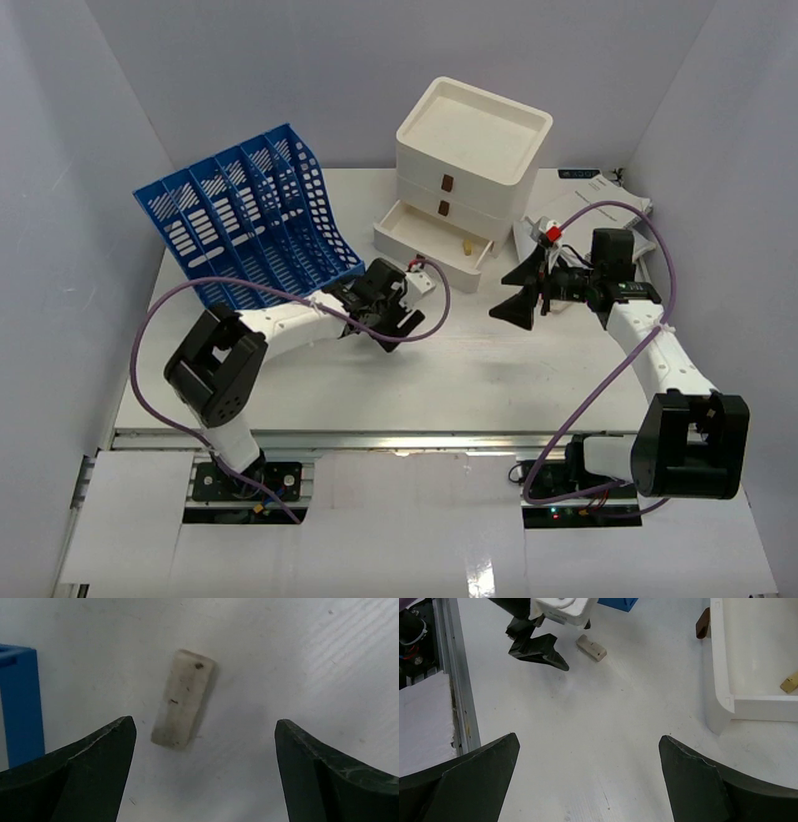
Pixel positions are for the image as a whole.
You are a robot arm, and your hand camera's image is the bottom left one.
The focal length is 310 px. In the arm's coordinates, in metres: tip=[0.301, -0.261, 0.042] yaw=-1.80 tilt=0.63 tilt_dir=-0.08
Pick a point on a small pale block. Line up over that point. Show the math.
Small pale block: pixel (184, 700)
Spot straight below the gripper: (210, 709)
Gap right in the image ~ -0.012 m
Gap up in the image ~ 0.008 m
Image right, in the arm's axes = (cos(yaw), sin(yaw)) = (cos(-1.80), sin(-1.80)) = (-0.227, -0.974)
Image up, in the arm's axes = (-sin(yaw), cos(yaw)) = (0.974, -0.227)
Move = gap right * image right + gap up * image up = -0.012 * (-0.227, -0.974) + 0.008 * (0.974, -0.227) = (0.011, 0.010) m
Target = tip + move = (0.301, -0.261) + (0.011, 0.010) = (0.312, -0.251) m
Length of the move = sqrt(0.011**2 + 0.010**2) = 0.015 m
Already lined up (within 0.02 m)? 0.015 < 0.02, so yes
